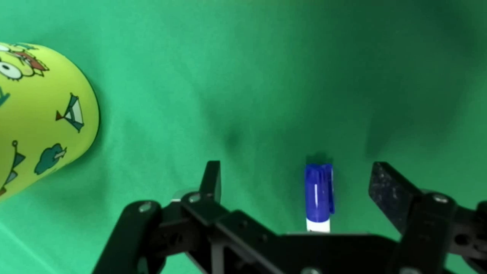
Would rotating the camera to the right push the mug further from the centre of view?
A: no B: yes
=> B
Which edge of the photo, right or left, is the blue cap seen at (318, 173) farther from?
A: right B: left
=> B
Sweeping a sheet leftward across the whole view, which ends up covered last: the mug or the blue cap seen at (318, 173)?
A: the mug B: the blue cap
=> A
